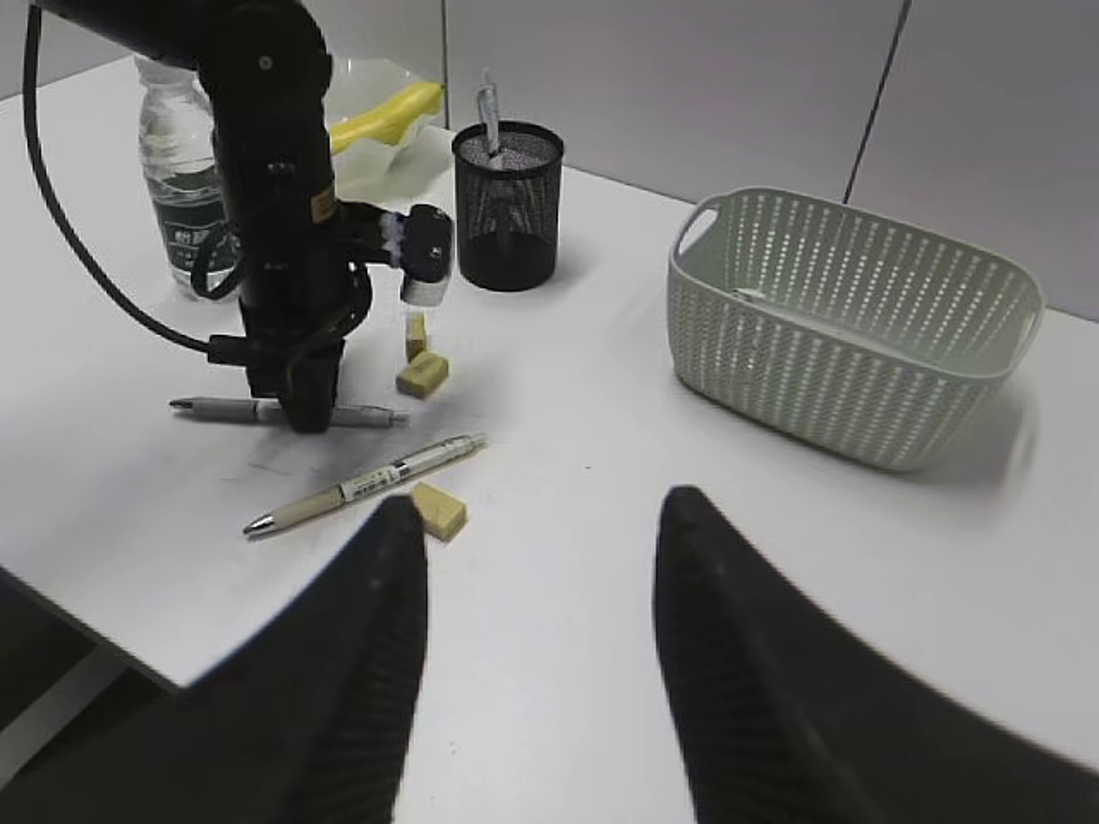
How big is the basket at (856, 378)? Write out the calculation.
Physical size ≈ 18.8 cm
Edges: (669, 268), (1002, 384)
Size in the image = √((1002 − 669)² + (384 − 268)²) = 353 px
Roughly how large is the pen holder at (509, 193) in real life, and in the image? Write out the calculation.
Physical size ≈ 12.6 cm
Edges: (509, 121), (509, 290)
Size in the image = 290 − 121 = 169 px
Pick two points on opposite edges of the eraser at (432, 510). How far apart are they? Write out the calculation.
Physical size ≈ 3.0 cm
Edges: (413, 499), (461, 526)
Size in the image = √((461 − 413)² + (526 − 499)²) = 55 px
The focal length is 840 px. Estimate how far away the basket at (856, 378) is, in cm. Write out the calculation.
Depth = focal length × physical size / size in the image = 840 × 18.8 / 353 = 44.7 cm
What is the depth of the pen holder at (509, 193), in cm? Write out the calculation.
Depth = focal length × physical size / size in the image = 840 × 12.6 / 169 = 62.6 cm
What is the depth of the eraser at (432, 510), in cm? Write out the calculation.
Depth = focal length × physical size / size in the image = 840 × 3.0 / 55 = 45.8 cm
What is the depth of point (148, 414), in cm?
52.0
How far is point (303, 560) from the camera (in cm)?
44.1
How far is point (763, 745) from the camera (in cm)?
7.3
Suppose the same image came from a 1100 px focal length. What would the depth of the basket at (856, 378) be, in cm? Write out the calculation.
Depth = focal length × physical size / size in the image = 1100 × 18.8 / 353 = 58.6 cm
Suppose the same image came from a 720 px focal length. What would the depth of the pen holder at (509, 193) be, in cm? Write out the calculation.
Depth = focal length × physical size / size in the image = 720 × 12.6 / 169 = 53.7 cm
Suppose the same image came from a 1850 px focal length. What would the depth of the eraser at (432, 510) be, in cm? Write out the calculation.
Depth = focal length × physical size / size in the image = 1850 × 3.0 / 55 = 100.9 cm
